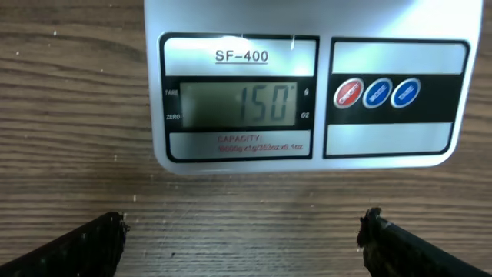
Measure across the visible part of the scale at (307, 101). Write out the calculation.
Actual size ~ 15.1 cm
Edge pixels: (150, 86), (468, 86)
Size in pixels = 468 - 150 = 318 px
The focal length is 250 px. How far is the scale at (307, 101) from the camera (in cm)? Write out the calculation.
Depth = focal length * actual size / size in pixels = 250 * 15.1 / 318 = 11.9 cm
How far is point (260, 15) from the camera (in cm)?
10.4
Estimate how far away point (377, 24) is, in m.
0.110
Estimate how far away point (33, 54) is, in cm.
11.7
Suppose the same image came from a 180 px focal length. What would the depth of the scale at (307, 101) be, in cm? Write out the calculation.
Depth = focal length * actual size / size in pixels = 180 * 15.1 / 318 = 8.5 cm
